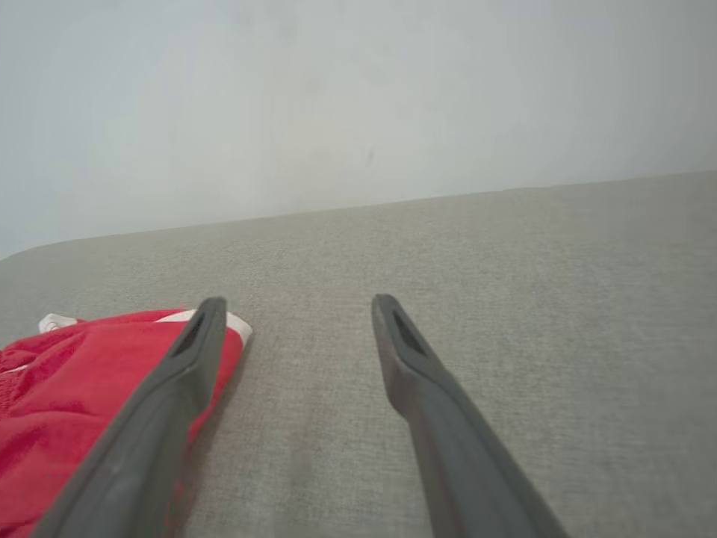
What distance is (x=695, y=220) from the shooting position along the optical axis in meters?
0.27

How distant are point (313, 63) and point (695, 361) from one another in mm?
482

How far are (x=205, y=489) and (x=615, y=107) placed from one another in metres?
0.56

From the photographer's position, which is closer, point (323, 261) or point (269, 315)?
point (269, 315)

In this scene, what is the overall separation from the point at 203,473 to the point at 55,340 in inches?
5.33

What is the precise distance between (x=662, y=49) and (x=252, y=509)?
0.58m

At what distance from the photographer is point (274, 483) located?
0.501 feet

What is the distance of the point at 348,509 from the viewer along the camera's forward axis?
14.2cm

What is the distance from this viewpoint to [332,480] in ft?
0.50

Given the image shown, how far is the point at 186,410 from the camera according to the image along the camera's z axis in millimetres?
76

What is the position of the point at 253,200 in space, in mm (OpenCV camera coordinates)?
(-172, -112, 597)

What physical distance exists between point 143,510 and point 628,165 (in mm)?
606

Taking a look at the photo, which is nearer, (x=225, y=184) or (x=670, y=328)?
(x=670, y=328)

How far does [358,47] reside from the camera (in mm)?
469

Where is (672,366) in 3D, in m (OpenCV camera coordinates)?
(0.142, 0.044, 0.175)

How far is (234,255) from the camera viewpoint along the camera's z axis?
0.33 metres

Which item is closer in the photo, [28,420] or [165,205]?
[28,420]

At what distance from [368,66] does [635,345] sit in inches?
16.83

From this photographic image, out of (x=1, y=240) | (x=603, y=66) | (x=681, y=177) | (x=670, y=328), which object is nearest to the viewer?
(x=670, y=328)

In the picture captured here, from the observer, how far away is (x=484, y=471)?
6.1cm

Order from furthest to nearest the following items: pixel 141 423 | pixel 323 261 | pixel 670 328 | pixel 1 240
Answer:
pixel 1 240 → pixel 323 261 → pixel 670 328 → pixel 141 423

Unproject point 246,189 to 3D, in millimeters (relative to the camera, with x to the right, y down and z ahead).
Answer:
(-181, -129, 589)

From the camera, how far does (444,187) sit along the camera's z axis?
55.0 centimetres
